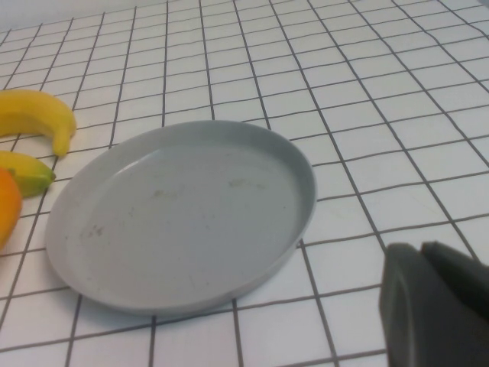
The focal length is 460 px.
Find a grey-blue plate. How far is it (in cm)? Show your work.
Position in the image: (184, 215)
Endpoints: (54, 270), (311, 167)
Size in the image = √((311 − 54)² + (270 − 167)²) = 277 px
Real size ≈ 18.7 cm
Depth = focal length × real size ÷ size in the image = 460 × 18.7 ÷ 277 = 31.1 cm
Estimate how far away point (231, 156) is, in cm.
38.4
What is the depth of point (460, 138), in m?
0.36
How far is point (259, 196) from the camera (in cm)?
34.2
